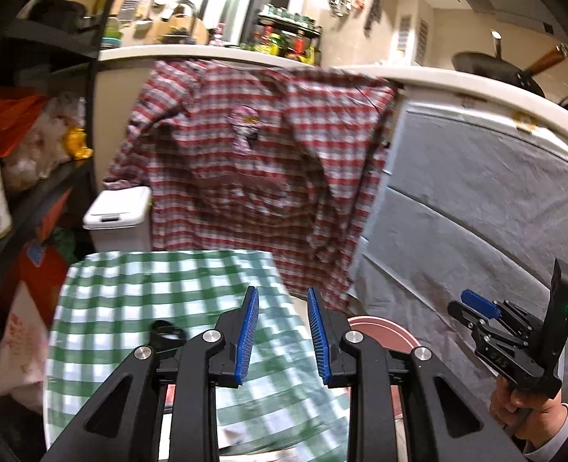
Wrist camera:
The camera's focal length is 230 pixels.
[request] Estimate the true distance between the spot at pixel (467, 161) and the spot at pixel (368, 122). Tell me briefly.
[reply] 10.2 in or so.
[request] distance from camera to the spot at pixel (395, 177)? Tell me briefly.
[reply] Around 19.6 in.
[request] So which is further, the spot at pixel (467, 161) or the spot at pixel (332, 256)? Tell me briefly.
[reply] That's the spot at pixel (332, 256).
[request] Can you tell me which is farther away, the spot at pixel (201, 112) or the spot at pixel (372, 125)? Tell me briefly.
[reply] The spot at pixel (201, 112), by depth.
[request] the depth at the spot at pixel (409, 156)? Tell me briefly.
[reply] It's roughly 17.9 in from the lens.
[request] Quick sanity check: the spot at pixel (368, 122) more than 30 in out from the camera?
[reply] no
